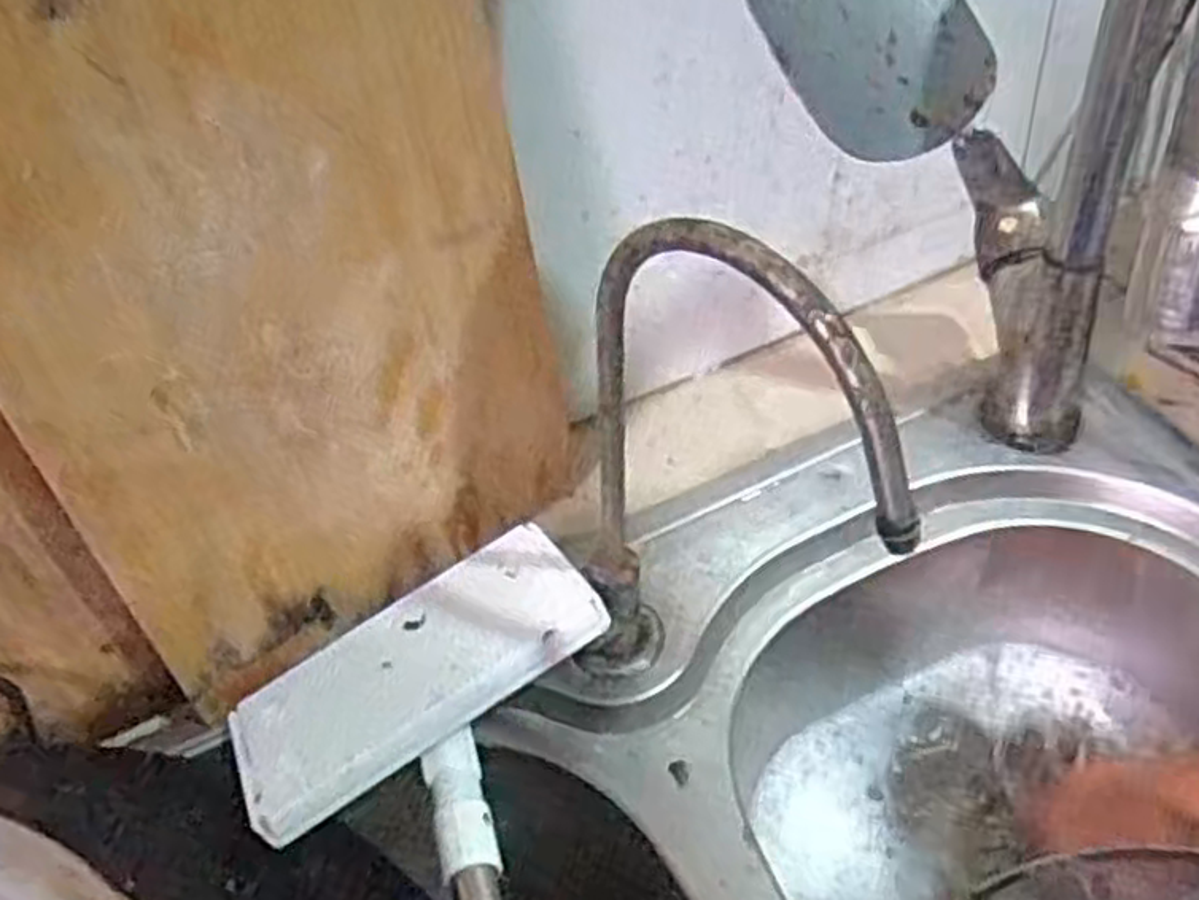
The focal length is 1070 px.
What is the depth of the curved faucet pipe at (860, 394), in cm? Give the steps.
Edges: (648, 224), (648, 665)
True span ≈ 15.3 cm
Span in the image = 665 - 224 = 441 px
Depth = focal length × true span / span in the image = 1070 × 15.3 / 441 = 37.1 cm
